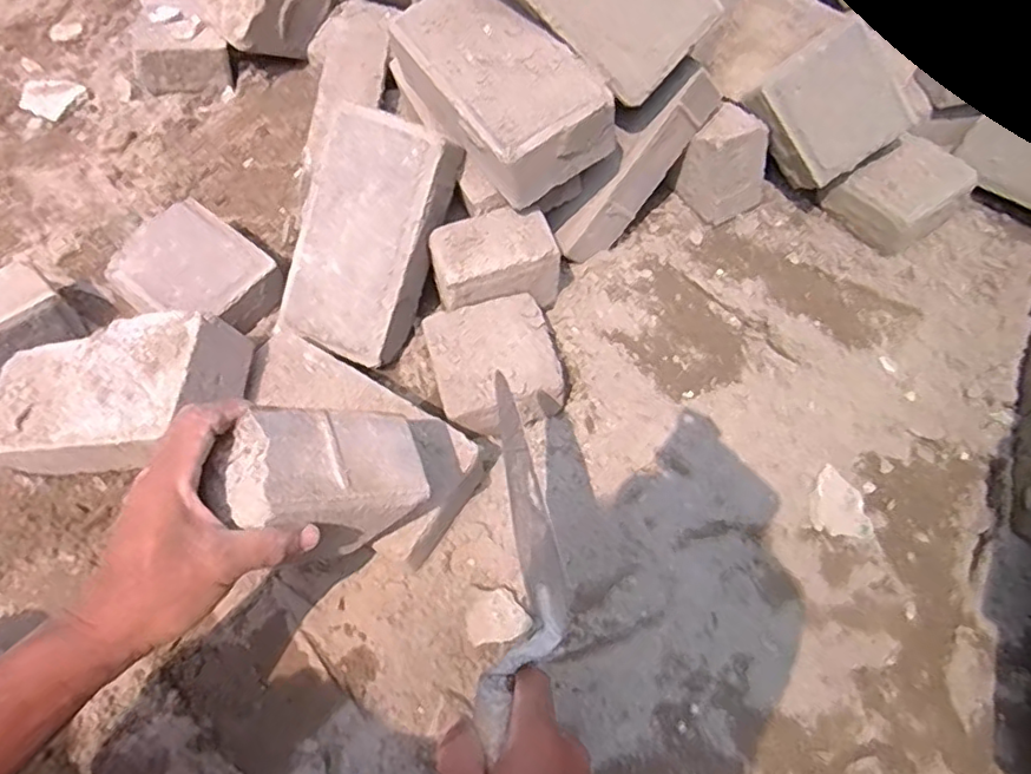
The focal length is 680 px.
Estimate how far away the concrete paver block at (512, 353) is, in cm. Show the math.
Endpoints: (466, 306), (497, 434)
Physical size: about 11.7 cm
Size in the image = sqrt((497 - 466)^2 + (434 - 306)^2) = 132 px
Depth = focal length * physical size / size in the image = 680 * 11.7 / 132 = 60.3 cm
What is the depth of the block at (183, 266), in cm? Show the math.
Endpoints: (134, 230), (257, 322)
Physical size: about 14.4 cm
Size in the image = sqrt((257 - 134)^2 + (322 - 230)^2) = 154 px
Depth = focal length * physical size / size in the image = 680 * 14.4 / 154 = 63.6 cm
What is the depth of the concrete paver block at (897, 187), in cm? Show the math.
Endpoints: (850, 232), (958, 158)
Physical size: about 12.8 cm
Size in the image = sqrt((958 - 850)^2 + (232 - 158)^2) = 131 px
Depth = focal length * physical size / size in the image = 680 * 12.8 / 131 = 66.4 cm
